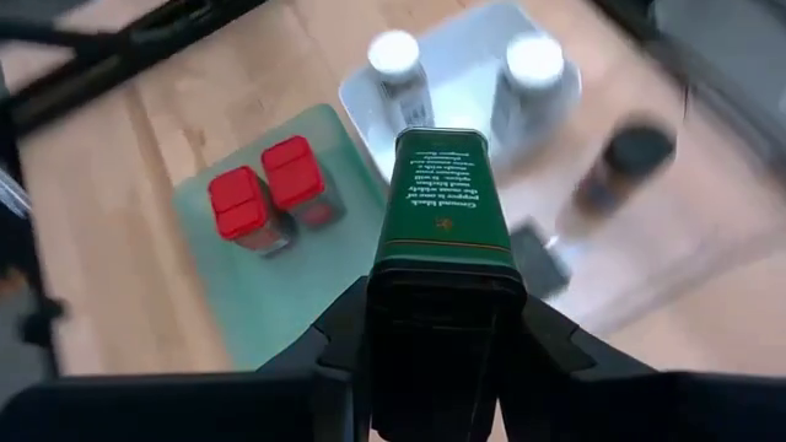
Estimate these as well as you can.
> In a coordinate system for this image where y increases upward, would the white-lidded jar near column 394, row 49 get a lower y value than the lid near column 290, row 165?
no
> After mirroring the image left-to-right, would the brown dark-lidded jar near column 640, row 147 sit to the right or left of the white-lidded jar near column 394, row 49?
left
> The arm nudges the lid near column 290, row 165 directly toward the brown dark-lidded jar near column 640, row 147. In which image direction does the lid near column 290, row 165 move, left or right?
right
